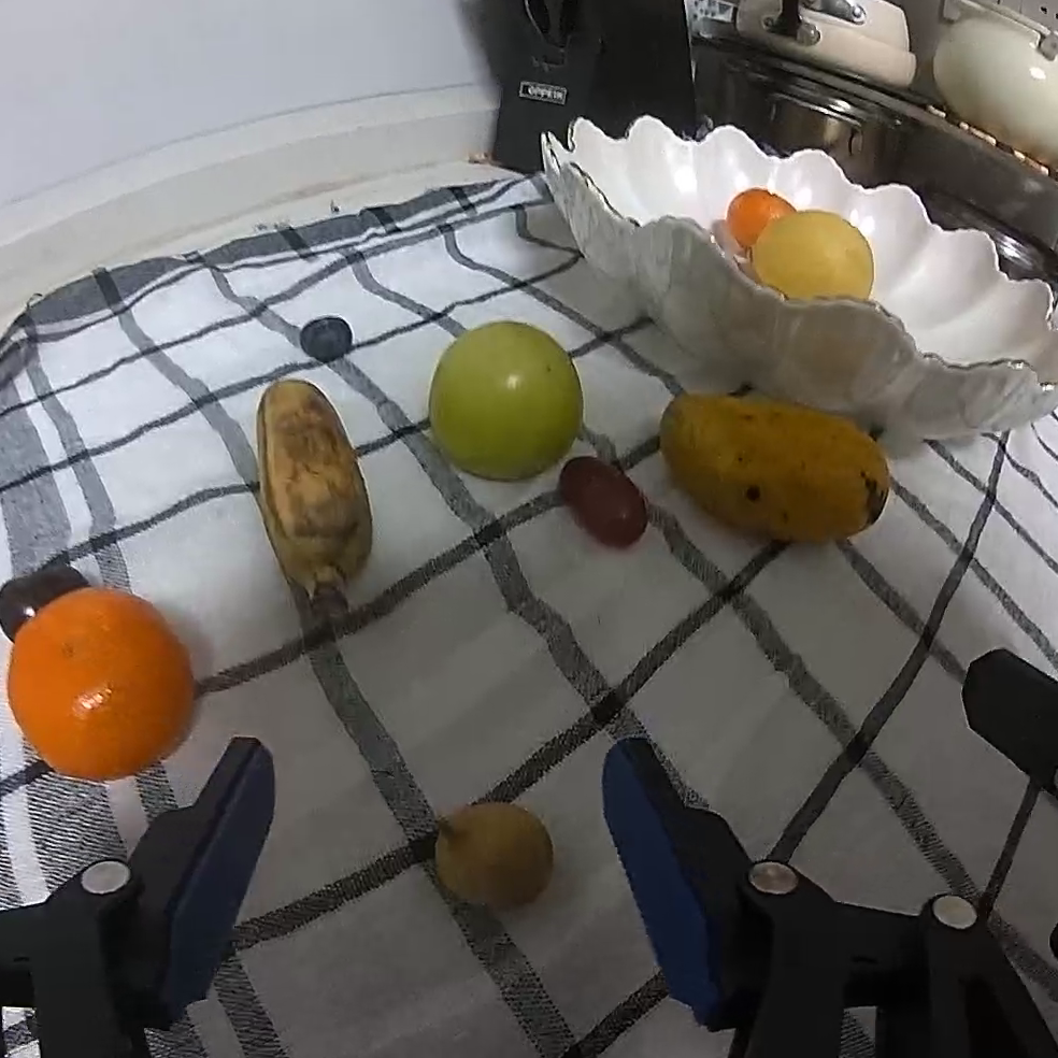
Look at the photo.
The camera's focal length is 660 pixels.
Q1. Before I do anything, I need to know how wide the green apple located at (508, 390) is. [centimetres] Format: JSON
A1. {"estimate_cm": 4.6}

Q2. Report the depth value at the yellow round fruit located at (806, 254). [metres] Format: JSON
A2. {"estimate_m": 0.248}

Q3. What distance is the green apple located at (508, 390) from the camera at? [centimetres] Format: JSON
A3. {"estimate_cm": 18.4}

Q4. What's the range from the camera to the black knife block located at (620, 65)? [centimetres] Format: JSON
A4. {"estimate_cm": 34.2}

